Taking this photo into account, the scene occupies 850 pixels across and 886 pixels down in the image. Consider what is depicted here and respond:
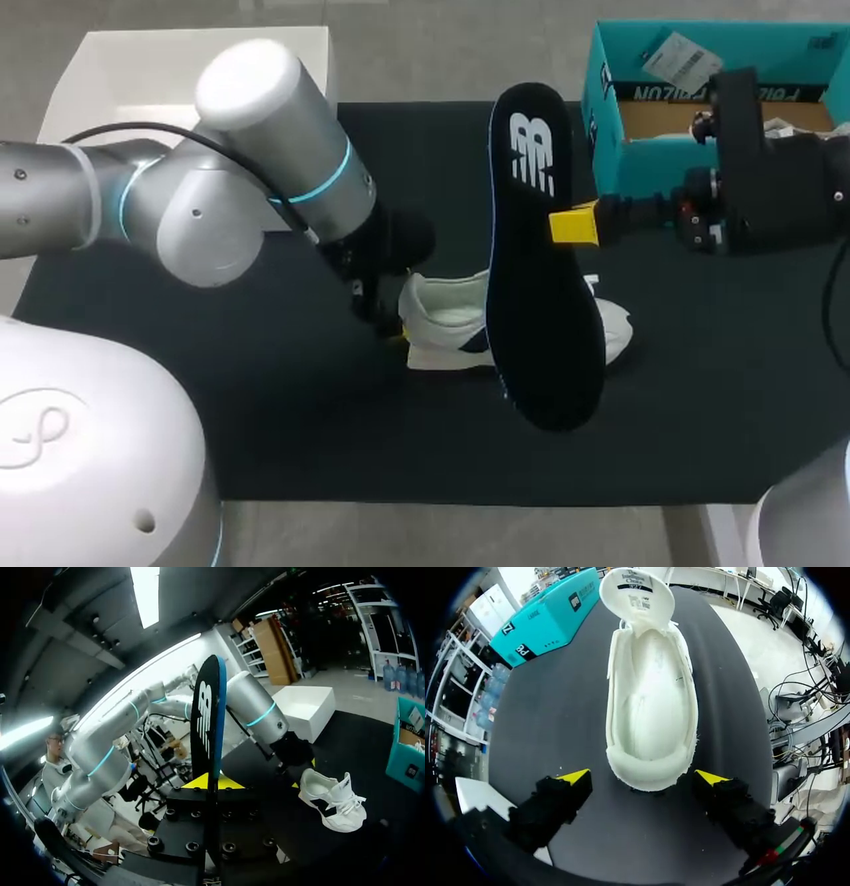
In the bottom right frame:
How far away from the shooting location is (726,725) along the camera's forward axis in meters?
0.179

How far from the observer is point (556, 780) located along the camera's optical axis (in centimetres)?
7.2

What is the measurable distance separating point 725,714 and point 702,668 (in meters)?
0.088

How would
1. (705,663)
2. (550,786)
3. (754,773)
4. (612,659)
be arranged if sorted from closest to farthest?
(550,786) < (612,659) < (754,773) < (705,663)

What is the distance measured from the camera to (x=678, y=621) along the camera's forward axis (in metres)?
0.263

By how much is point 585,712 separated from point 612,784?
119 mm

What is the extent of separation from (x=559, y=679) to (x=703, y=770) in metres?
0.311

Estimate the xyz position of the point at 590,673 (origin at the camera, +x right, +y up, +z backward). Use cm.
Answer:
(-9.2, 9.4, -23.9)

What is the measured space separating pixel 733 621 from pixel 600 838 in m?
2.474

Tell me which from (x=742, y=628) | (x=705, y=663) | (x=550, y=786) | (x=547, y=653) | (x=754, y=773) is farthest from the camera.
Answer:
(x=742, y=628)

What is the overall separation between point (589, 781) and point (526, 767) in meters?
0.213

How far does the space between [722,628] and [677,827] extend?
42.7cm

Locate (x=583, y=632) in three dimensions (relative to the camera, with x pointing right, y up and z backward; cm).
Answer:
(-15.4, 24.3, -29.5)

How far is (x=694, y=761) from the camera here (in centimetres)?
17.1

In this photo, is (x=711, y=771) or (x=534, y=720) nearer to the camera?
(x=711, y=771)

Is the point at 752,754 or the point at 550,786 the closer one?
the point at 550,786

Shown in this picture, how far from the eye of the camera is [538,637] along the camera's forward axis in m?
0.237

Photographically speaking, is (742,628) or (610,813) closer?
(610,813)

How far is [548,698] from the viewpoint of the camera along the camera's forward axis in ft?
0.780

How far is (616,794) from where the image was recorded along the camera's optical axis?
0.170 meters

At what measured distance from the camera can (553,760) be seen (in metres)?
0.196

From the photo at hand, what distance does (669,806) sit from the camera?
0.515ft

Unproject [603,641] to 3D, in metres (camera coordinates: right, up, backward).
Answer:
(-0.082, 0.183, -0.266)
